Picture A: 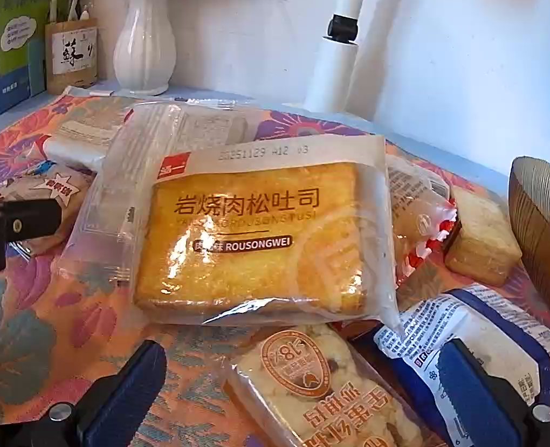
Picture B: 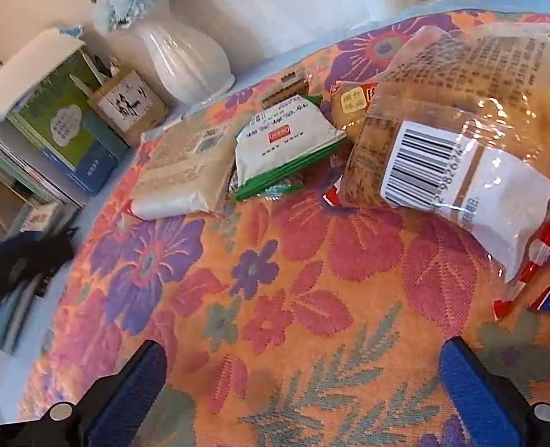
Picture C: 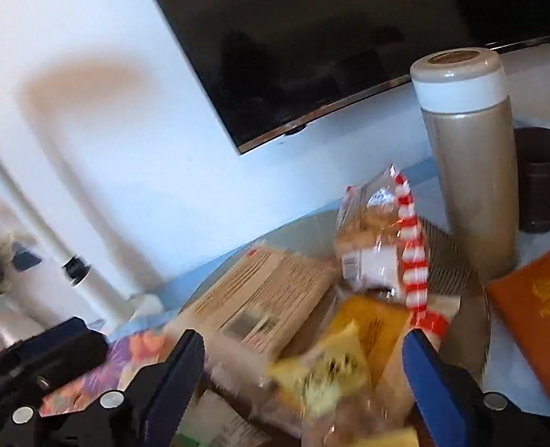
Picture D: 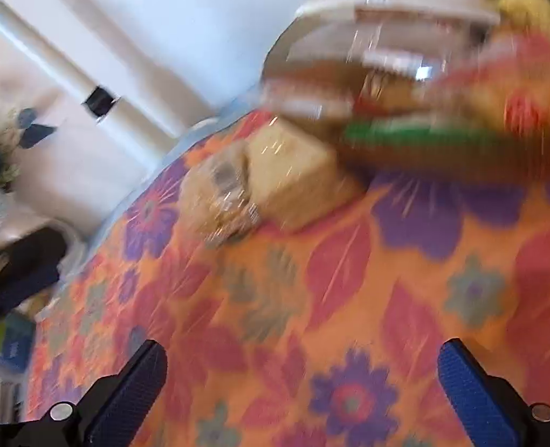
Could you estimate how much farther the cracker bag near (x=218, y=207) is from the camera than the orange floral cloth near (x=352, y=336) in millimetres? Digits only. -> 70
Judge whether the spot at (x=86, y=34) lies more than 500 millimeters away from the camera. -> no
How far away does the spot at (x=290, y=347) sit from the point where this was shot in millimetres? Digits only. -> 152
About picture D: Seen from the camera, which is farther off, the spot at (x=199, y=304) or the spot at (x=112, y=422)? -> spot at (x=199, y=304)
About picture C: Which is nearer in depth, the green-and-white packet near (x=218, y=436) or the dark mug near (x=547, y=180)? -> green-and-white packet
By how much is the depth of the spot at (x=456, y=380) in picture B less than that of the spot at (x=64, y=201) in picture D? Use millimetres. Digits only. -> 386
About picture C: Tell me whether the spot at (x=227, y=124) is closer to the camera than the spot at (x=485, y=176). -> no
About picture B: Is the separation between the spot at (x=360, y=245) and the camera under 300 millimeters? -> yes
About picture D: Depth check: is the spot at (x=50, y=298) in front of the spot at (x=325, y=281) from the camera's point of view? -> no
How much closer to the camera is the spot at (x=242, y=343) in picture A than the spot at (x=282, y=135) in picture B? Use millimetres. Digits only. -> 25
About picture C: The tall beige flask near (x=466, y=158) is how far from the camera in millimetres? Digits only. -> 193
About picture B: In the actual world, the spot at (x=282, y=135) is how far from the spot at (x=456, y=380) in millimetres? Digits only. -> 148
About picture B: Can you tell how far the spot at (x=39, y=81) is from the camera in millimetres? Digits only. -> 376
